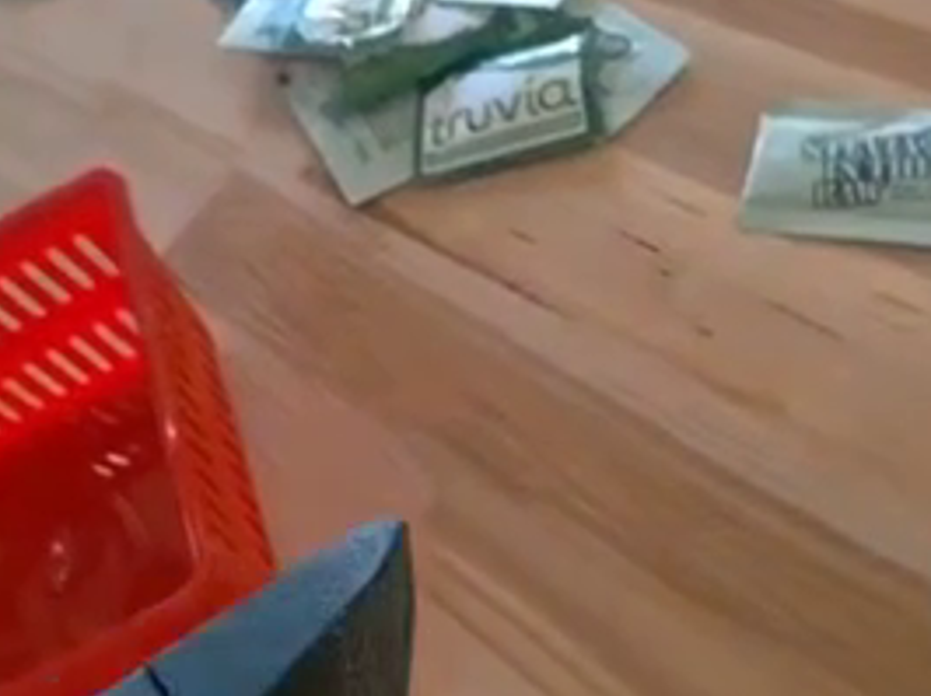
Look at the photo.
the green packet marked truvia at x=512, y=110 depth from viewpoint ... 11.7 inches
